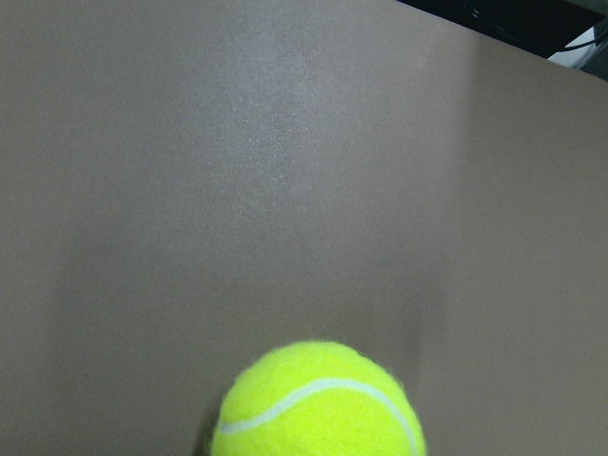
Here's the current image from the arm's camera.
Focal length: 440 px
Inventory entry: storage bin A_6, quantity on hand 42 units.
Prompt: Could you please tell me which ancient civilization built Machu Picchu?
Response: Machu Picchu was built by the Inca civilization in the 15th century.

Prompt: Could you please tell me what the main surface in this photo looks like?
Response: It is a plain, smooth-looking, grey-brown surface.

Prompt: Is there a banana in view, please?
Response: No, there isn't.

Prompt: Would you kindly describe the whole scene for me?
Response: A bright yellow-green tennis ball with a curved white line sits at the bottom edge of the photo, partly cut off. Most of the view is a plain grey-brown surface. In the top right corner there is a dark object, with what looks like a thin dark cable near it.

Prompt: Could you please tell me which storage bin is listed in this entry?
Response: Storage bin A_6.

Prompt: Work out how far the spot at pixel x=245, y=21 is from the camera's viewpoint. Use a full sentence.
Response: In camera coordinates, the spot at pixel x=245, y=21 has a depth of 21.0 centimeters.

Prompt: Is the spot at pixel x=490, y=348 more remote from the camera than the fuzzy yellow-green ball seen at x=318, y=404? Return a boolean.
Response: True

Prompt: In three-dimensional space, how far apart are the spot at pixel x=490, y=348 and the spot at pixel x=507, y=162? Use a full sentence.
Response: The vector from the spot at pixel x=490, y=348 to the spot at pixel x=507, y=162 has a length of 9.8 centimeters.

